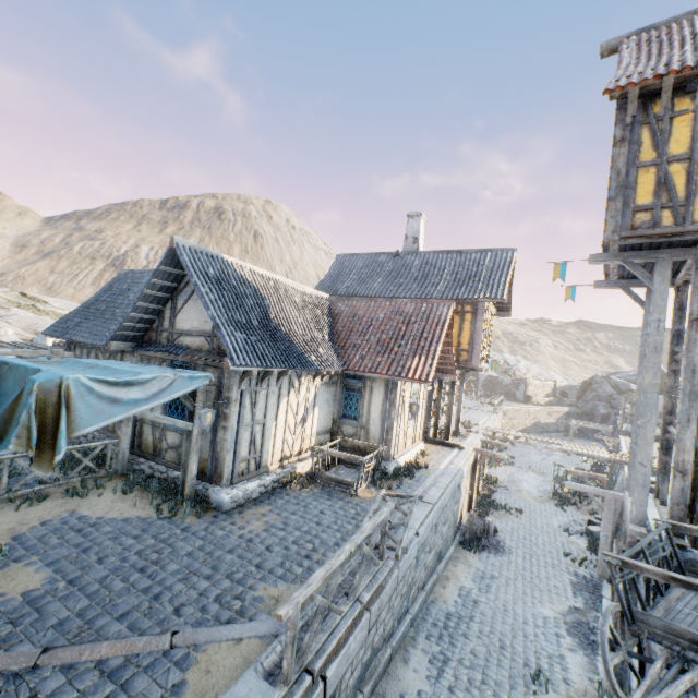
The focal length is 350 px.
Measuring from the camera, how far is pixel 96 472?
9.45 metres

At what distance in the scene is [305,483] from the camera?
9953 mm

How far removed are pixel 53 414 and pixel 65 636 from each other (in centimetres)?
311

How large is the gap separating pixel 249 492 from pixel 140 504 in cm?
242

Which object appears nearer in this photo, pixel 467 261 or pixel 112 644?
pixel 112 644

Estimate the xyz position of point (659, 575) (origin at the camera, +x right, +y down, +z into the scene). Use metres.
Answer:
(4.40, 3.21, 4.95)

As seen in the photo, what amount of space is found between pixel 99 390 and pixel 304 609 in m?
5.01

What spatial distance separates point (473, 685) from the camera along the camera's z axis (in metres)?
6.62

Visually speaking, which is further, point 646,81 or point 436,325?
point 436,325

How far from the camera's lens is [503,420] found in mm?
37531

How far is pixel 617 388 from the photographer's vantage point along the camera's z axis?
144 ft

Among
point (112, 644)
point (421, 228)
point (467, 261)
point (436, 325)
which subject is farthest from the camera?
point (421, 228)

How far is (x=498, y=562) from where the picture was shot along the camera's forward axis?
13.1 meters

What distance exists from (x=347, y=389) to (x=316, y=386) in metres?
1.48

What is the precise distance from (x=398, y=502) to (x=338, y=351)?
583cm

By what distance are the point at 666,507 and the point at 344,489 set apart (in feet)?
26.5

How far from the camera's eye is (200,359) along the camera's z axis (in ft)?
29.6

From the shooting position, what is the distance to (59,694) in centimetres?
377

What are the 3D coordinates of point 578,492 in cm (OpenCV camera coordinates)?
(1336, 835, 2031)

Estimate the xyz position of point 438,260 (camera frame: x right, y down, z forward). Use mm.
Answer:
(4790, -4732, 18578)

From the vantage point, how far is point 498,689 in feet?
21.8

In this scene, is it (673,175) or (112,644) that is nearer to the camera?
(112,644)

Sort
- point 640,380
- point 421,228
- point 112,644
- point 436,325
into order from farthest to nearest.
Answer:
point 421,228
point 436,325
point 640,380
point 112,644
